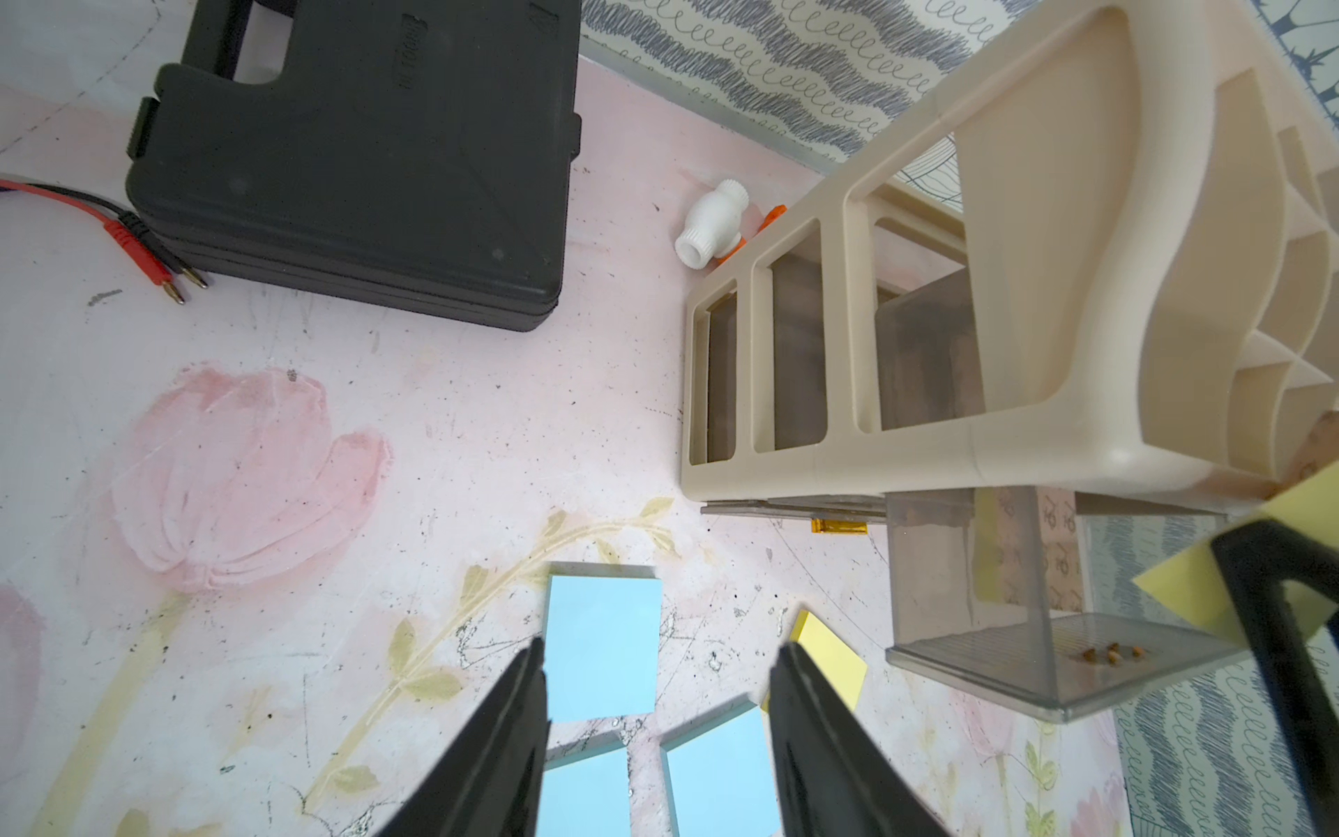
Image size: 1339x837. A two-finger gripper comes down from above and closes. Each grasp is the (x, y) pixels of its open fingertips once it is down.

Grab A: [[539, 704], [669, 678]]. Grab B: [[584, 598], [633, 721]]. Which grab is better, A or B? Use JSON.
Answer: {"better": "A", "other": "finger_hits_object"}

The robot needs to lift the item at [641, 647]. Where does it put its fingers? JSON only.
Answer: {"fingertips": [[529, 649], [662, 642]]}

